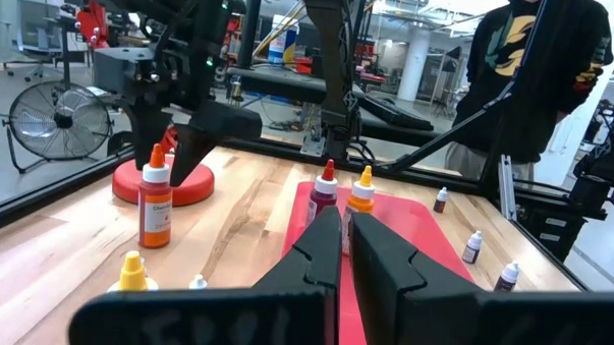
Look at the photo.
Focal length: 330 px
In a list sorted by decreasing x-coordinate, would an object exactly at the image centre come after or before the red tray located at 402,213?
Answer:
after
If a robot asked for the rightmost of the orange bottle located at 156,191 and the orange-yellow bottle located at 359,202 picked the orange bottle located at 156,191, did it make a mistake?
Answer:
yes
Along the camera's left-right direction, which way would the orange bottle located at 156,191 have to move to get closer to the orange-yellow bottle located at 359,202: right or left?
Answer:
right
